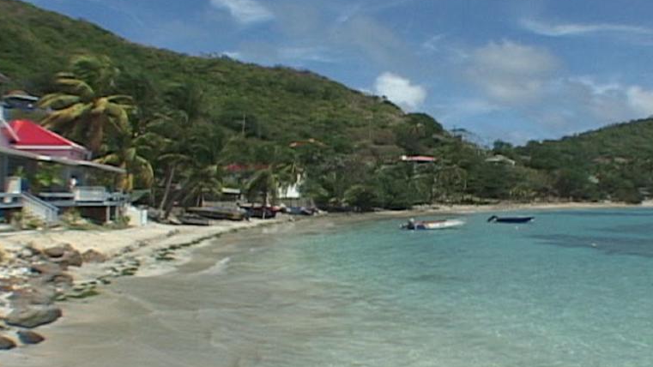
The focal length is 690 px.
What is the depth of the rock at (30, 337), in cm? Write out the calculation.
Edges: (17, 336), (44, 336)
Actual size ≈ 33.0 cm
Apparent size = 44 - 17 = 27 px
Distance from the camera = focal length * actual size / apparent size = 690 * 33.0 / 27 = 843.3 cm
